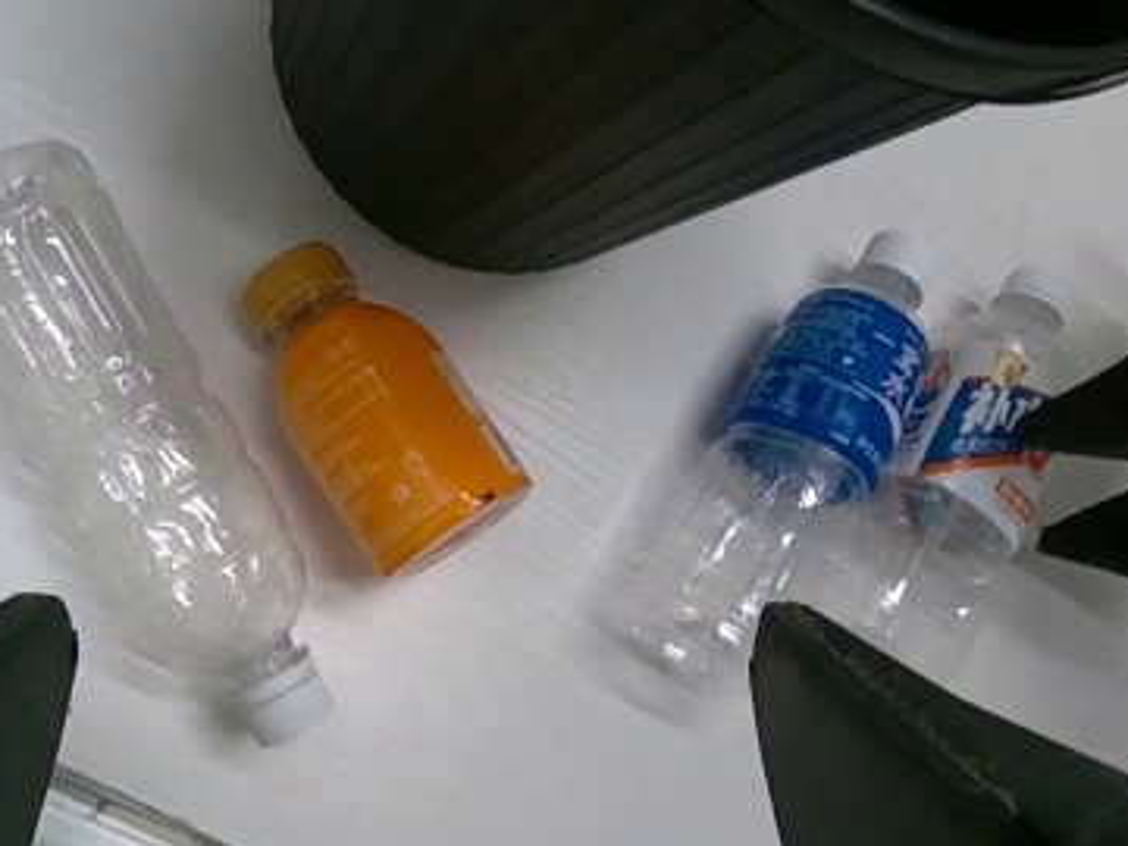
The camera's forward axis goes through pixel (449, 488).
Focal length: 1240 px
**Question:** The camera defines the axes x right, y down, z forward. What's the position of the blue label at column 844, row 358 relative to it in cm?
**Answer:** [15.7, -5.2, 49.0]

